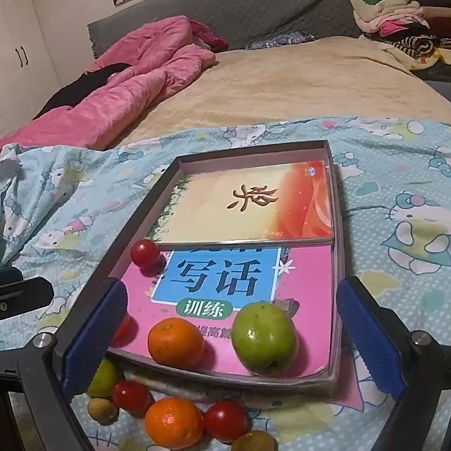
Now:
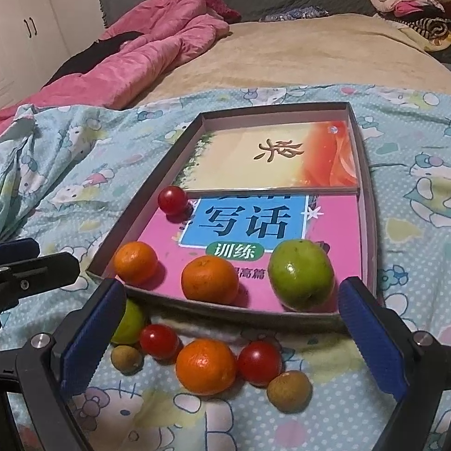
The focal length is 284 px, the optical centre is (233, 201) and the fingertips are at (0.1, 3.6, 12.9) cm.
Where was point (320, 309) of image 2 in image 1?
[282, 374]
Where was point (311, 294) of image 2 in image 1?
[272, 361]
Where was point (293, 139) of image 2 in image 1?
[268, 184]
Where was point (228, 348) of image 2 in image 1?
[194, 406]
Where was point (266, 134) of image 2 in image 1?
[241, 178]
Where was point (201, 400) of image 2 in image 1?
out of view
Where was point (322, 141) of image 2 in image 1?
[298, 186]
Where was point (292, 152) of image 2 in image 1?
[266, 199]
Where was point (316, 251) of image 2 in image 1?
[279, 316]
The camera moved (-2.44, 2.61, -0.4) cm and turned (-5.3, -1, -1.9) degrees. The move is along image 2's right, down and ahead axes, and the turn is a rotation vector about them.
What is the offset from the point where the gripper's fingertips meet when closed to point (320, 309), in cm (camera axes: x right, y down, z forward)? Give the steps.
In image 1: (282, 374)
Lens distortion: noticeable, but triangulation still works here
With the camera's turn undone = (282, 374) rotated by (5.3, 1, 1.9) degrees = (279, 342)
Disparity in x = 279 − 320 = -41 px
Pixels from centre = 279 − 233 = 46 px
Depth = (focal length × move right − pixels from centre × move ahead) ÷ disparity = (284 × (-2.44) − 46 × (-0.4)) ÷ (-41) = (-692.96 − (-18.4)) ÷ (-41) = -674.56 ÷ (-41) = 16.5 cm
Right of the camera ≈ 5.5 cm
Down from the camera ≈ 6.9 cm
Offset = (right, down, depth) − fingertips = (5.5, 6.9, 16.5) − (0.1, 3.6, 12.9) = (5.4, 3.3, 3.6) cm
Between the fingers? no
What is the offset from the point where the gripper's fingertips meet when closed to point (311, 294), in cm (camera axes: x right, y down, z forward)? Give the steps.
In image 1: (272, 361)
Lens distortion: noticeable, but triangulation still works here
With the camera's turn undone = (272, 361) rotated by (5.3, 1, 1.9) degrees = (270, 330)
Disparity in x = 270 − 311 = -41 px
Pixels from centre = 270 − 233 = 37 px
Depth = (focal length × move right − pixels from centre × move ahead) ÷ disparity = (284 × (-2.44) − 37 × (-0.4)) ÷ (-41) = (-692.96 − (-14.8)) ÷ (-41) = -678.16 ÷ (-41) = 16.5 cm
Right of the camera ≈ 4.8 cm
Down from the camera ≈ 5.8 cm
Offset = (right, down, depth) − fingertips = (4.8, 5.8, 16.5) − (0.1, 3.6, 12.9) = (4.7, 2.2, 3.6) cm
Between the fingers? no
